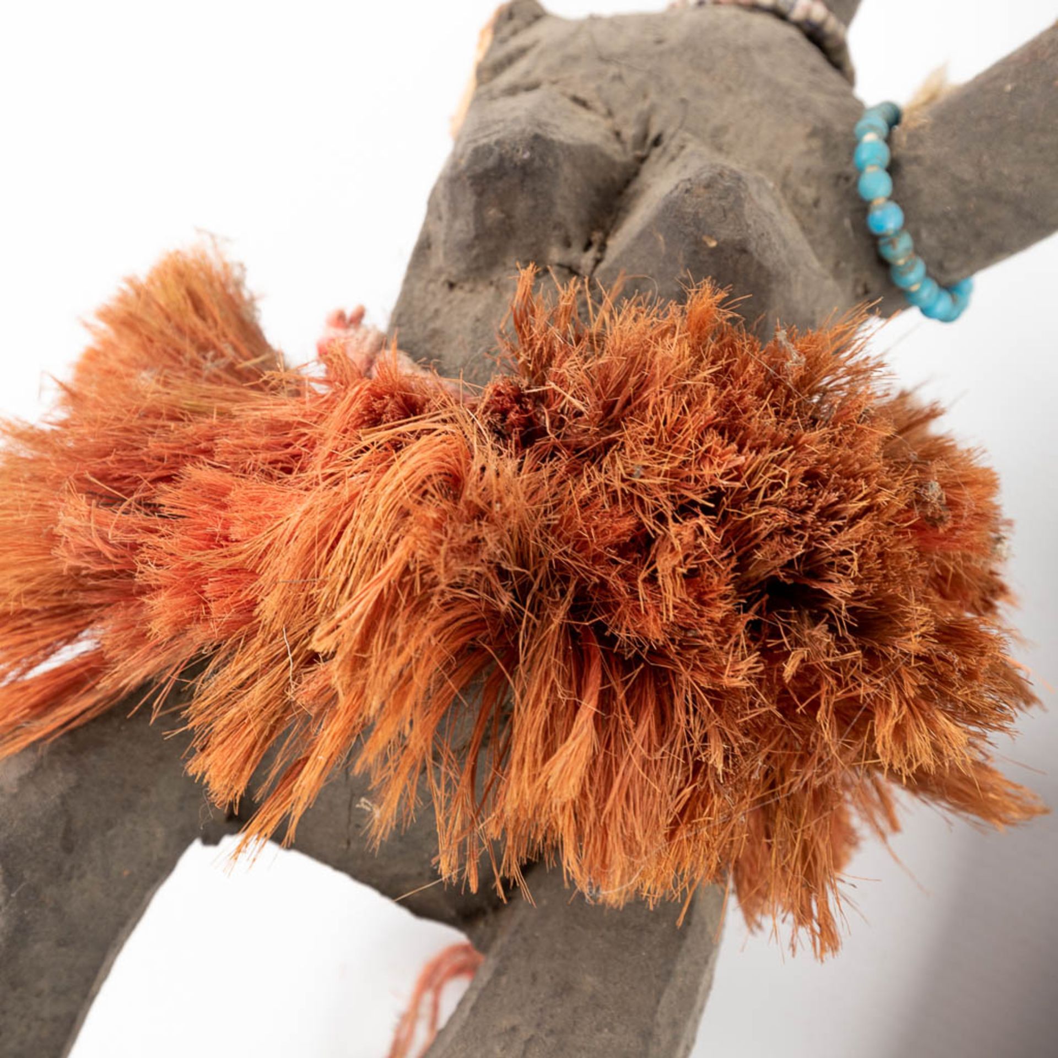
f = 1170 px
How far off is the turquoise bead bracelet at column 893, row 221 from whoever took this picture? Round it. The estimated depth of the turquoise bead bracelet at column 893, row 221 from the camera is 18 centimetres.
